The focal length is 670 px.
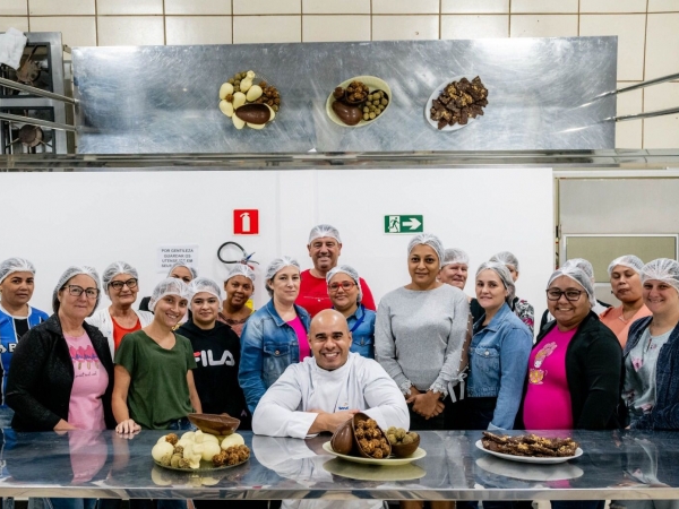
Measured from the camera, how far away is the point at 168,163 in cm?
235

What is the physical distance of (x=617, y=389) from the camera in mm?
2601

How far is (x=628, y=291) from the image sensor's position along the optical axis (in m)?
3.17

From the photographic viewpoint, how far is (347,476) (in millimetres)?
1935

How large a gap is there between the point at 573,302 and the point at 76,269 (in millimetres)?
2087

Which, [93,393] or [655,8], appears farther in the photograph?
[655,8]

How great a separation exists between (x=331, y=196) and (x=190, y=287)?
3.13ft

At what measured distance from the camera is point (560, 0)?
165 inches

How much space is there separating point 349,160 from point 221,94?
183cm

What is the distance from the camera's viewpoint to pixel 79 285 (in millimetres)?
2817

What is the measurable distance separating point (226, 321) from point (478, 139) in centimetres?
182

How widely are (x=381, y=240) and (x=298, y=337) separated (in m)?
0.78

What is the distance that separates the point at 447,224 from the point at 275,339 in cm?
117

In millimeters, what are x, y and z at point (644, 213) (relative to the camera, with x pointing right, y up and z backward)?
(1853, 251, -4105)

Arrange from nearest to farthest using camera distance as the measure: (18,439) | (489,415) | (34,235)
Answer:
(18,439) < (489,415) < (34,235)

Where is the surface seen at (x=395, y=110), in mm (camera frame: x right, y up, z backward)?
(329, 848, -3953)

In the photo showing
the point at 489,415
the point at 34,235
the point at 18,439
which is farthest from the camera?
the point at 34,235

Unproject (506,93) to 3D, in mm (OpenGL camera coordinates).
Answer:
(983, 950, -3971)

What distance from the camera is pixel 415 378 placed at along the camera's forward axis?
10.1 ft

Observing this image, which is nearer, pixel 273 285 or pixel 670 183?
pixel 273 285

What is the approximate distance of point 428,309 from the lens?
312 cm

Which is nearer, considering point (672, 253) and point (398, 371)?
point (398, 371)

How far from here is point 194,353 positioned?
10.1ft
